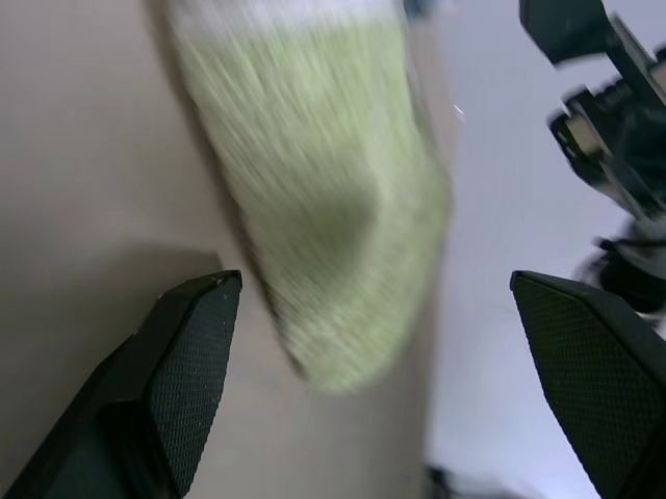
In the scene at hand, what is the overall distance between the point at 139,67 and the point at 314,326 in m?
0.080

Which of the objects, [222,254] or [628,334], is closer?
[628,334]

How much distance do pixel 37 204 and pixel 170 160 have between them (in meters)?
0.028

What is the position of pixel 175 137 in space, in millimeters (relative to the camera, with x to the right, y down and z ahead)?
(-34, -25, 89)

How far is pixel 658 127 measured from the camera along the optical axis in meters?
0.164

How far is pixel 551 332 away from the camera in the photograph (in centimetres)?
8.5

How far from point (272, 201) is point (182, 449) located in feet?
0.197

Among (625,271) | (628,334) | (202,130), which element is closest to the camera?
(628,334)

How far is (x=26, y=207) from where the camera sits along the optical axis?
6.6 centimetres

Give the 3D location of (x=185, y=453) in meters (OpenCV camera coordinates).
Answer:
(-0.025, 0.034, 0.069)

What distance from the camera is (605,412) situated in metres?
0.068

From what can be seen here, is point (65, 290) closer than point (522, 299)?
Yes

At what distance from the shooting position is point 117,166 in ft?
0.259

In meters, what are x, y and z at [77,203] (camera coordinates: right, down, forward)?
(-0.046, -0.009, 0.073)

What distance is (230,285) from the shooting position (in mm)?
94

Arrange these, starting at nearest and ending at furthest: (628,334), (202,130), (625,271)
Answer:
1. (628,334)
2. (202,130)
3. (625,271)

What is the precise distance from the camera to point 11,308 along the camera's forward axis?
6.3 centimetres

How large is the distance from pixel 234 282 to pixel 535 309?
7.0cm

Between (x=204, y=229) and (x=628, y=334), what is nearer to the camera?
(x=628, y=334)

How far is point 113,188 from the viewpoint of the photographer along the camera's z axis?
3.08 inches

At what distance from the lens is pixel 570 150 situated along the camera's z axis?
0.196m
